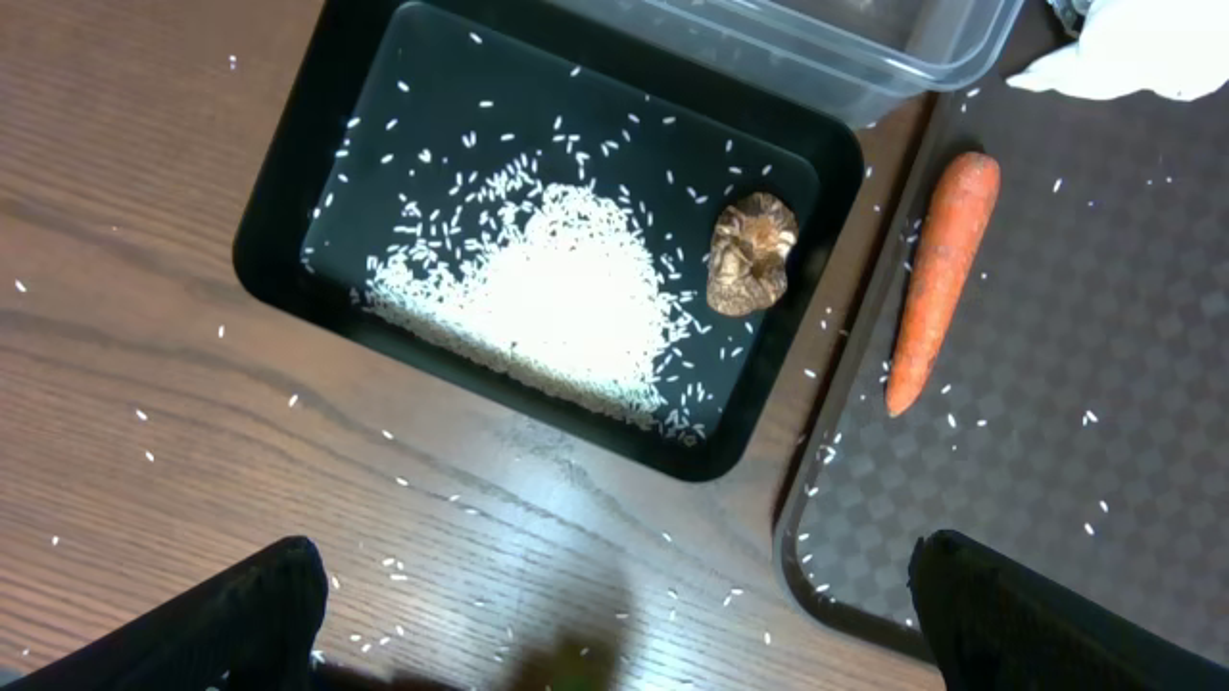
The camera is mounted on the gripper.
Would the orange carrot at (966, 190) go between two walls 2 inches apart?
Yep.

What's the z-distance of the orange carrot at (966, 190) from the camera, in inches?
11.9 inches.

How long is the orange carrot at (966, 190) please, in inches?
5.3 inches.

